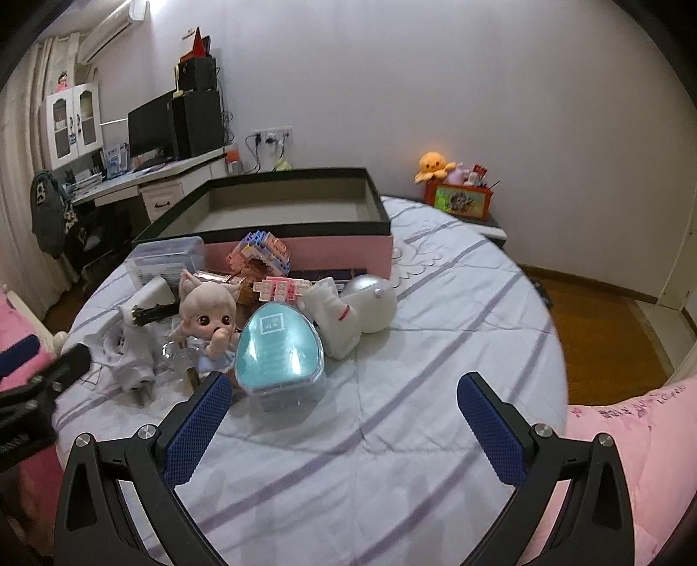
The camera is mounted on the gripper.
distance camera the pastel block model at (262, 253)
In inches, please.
8.5 in
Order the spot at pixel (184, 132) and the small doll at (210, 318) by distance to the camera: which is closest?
The small doll at (210, 318)
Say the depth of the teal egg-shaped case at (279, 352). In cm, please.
15.1 cm
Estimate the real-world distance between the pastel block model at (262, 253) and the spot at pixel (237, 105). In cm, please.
155.2 cm
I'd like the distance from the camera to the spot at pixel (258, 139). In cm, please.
130.0 cm
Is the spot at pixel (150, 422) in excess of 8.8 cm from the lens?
Yep
